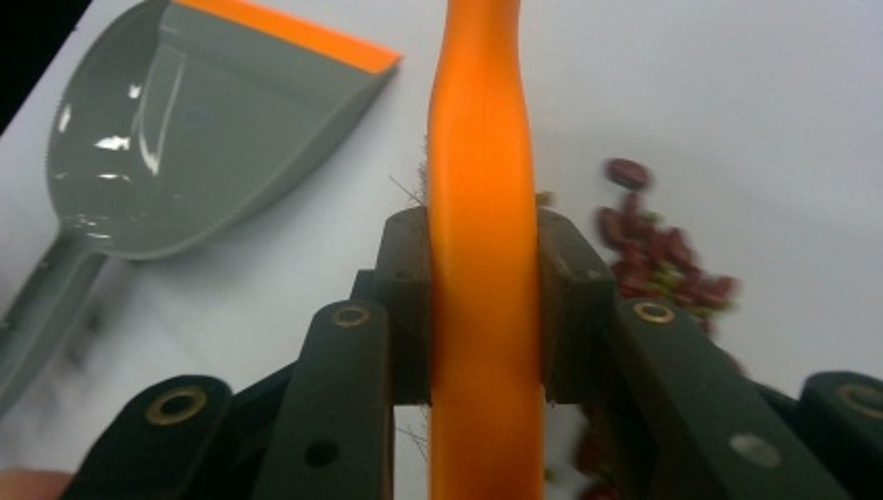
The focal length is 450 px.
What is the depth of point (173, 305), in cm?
22.7
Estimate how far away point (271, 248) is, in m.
0.214
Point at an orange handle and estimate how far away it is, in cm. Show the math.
Pixel: (486, 434)
Opposite edges: (432, 250), (536, 249)
Span in the image = sqrt((536 - 432)^2 + (250 - 249)^2) = 104 px
Physical span ≈ 1.9 cm
Depth = focal length * physical span / span in the image = 450 * 1.9 / 104 = 8.2 cm
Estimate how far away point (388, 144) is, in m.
0.205
